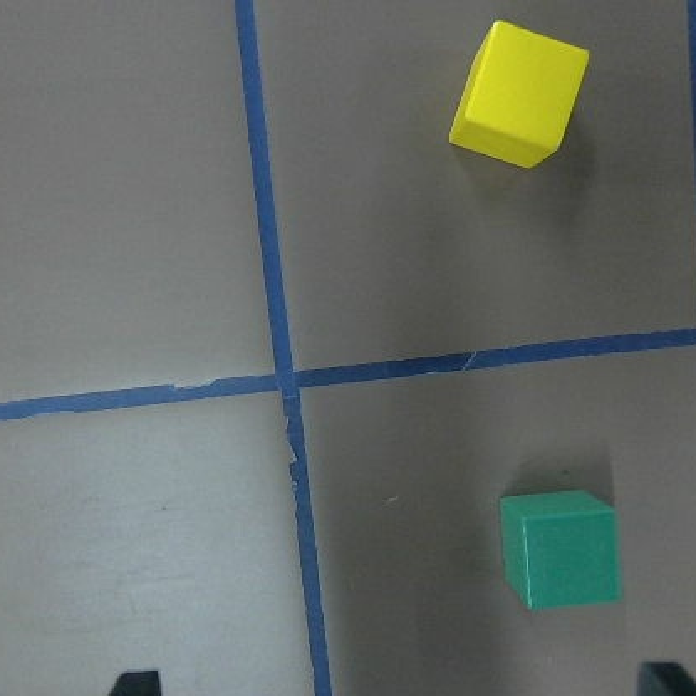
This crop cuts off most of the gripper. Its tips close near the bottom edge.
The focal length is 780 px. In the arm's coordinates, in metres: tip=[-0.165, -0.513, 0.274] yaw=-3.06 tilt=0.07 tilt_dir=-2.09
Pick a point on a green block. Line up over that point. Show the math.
Green block: at (560, 545)
Spot straight below the gripper: (341, 478)
Offset right in the image: about 0.110 m
Offset up in the image: about -0.030 m
Image right, in the arm's axes = (cos(yaw), sin(yaw)) = (cos(-3.06), sin(-3.06)) = (-0.997, -0.082)
Image up, in the arm's axes = (-sin(yaw), cos(yaw)) = (0.082, -0.997)
Move = offset right * image right + offset up * image up = 0.110 * (-0.997, -0.082) + (-0.030) * (0.082, -0.997) = (-0.112, 0.021) m
Target = tip + move = (-0.165, -0.513) + (-0.112, 0.021) = (-0.277, -0.492) m
Distance to move = sqrt((-0.112)^2 + 0.021^2) = 0.114 m
Lined up already (within 0.02 m)? 0.114 >= 0.02, so no
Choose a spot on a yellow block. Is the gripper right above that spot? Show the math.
Yellow block: at (524, 79)
Spot straight below the gripper: (341, 478)
Offset right in the image: about 0.091 m
Offset up in the image: about 0.200 m
Image right, in the arm's axes = (cos(yaw), sin(yaw)) = (cos(-3.06), sin(-3.06)) = (-0.997, -0.082)
Image up, in the arm's axes = (-sin(yaw), cos(yaw)) = (0.082, -0.997)
Move = offset right * image right + offset up * image up = 0.091 * (-0.997, -0.082) + 0.200 * (0.082, -0.997) = (-0.074, -0.207) m
Target = tip + move = (-0.165, -0.513) + (-0.074, -0.207) = (-0.239, -0.720) m
Distance to move = sqrt((-0.074)^2 + (-0.207)^2) = 0.220 m
Lined up (within 0.02 m)? 0.220 >= 0.02, so no
